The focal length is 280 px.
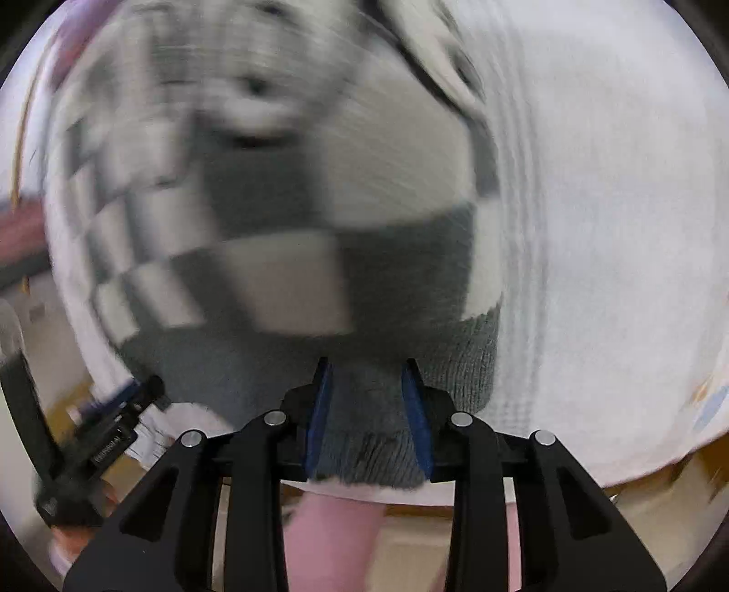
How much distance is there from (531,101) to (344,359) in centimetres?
17.8

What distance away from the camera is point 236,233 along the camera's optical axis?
0.469ft

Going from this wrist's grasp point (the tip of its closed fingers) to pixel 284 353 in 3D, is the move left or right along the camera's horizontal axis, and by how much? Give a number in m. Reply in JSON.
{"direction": "left", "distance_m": 0.051}

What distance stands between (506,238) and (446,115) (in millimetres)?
71

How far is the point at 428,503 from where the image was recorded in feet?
0.730

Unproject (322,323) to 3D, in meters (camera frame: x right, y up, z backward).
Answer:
(-0.023, -0.013, -0.152)

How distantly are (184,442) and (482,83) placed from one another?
0.199m

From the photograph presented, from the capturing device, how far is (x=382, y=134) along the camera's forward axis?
10.8cm

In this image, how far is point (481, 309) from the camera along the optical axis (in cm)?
13.2

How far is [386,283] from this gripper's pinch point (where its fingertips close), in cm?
4.5

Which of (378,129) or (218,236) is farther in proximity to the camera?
(218,236)

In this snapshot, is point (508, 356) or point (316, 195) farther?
point (508, 356)

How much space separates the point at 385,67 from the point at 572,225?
0.122 metres

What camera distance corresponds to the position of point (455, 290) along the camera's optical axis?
12.8 cm

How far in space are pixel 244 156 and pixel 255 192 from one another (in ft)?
0.071

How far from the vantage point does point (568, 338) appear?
0.137m

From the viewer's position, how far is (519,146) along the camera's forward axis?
0.113 m

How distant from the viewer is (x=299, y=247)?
0.447 ft

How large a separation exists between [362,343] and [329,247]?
0.054 metres

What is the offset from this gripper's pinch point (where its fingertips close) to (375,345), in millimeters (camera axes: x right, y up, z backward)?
(4, 12, -20)

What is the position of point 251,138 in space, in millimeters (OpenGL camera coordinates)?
(-58, 82, -120)

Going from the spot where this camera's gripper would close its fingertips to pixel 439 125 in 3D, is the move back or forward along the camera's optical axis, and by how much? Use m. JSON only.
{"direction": "back", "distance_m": 0.025}

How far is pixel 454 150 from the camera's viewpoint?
0.108m

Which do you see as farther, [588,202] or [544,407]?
[544,407]

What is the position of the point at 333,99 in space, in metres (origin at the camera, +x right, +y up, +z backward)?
(-0.014, 0.090, -0.105)
